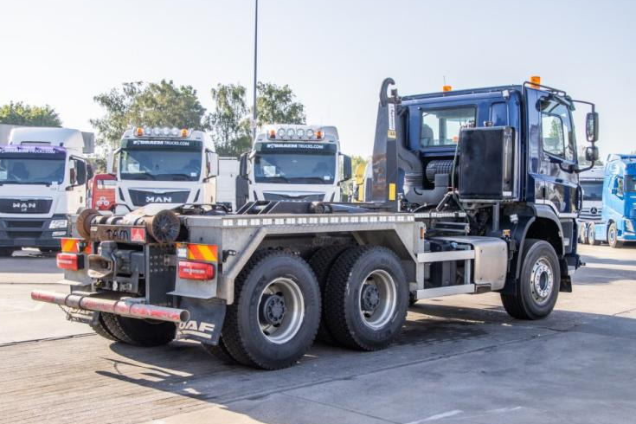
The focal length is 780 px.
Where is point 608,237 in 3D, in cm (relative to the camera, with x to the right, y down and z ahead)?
(1054, 93, 2831)

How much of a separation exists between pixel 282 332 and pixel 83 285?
2.15 meters

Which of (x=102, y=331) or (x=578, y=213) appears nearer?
(x=102, y=331)

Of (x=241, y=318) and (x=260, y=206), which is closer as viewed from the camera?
(x=241, y=318)

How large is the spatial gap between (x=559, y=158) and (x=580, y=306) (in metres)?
2.45

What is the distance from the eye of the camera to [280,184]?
16.9 meters

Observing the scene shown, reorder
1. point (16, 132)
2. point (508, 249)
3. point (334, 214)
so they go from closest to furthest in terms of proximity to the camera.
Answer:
point (334, 214), point (508, 249), point (16, 132)

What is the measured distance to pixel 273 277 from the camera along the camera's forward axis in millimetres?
7193

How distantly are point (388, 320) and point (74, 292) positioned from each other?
3.28 meters

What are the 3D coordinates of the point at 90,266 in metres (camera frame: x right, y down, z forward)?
(-2.20, 0.52, 7.56)

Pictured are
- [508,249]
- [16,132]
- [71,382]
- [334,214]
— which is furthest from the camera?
[16,132]

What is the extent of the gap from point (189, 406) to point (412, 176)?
19.6 ft

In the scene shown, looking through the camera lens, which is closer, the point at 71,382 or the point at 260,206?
the point at 71,382

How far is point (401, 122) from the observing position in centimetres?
1143

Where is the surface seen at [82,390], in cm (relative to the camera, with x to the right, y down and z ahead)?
(-195, 148, 647)

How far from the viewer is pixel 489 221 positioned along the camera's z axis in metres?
10.7

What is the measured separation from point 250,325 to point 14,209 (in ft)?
48.3

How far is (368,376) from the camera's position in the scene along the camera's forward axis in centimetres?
701

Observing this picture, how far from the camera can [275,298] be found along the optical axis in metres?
7.36

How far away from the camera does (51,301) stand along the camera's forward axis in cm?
791

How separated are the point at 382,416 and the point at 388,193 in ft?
14.9

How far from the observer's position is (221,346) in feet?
23.6

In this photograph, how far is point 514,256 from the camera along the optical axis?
10.4m
